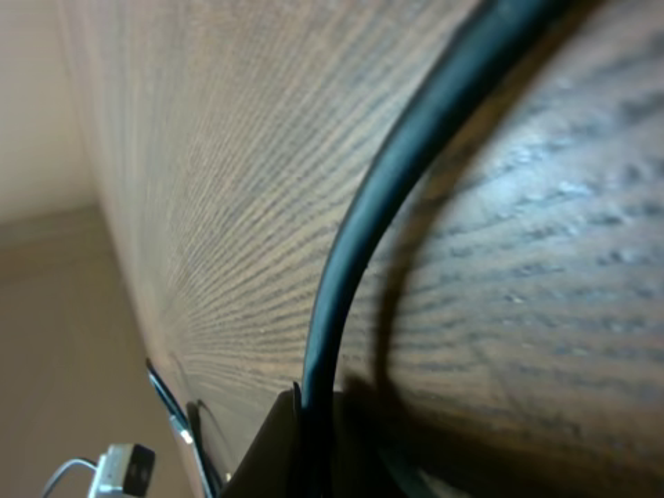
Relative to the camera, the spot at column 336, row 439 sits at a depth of 7.1 cm.
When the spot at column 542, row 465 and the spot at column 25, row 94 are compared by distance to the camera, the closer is the spot at column 542, row 465.
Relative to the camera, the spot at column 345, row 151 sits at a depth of 6.7 cm.
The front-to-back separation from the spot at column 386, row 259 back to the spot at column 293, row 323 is 5.0 cm.
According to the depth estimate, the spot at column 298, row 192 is 8.6 cm from the camera.
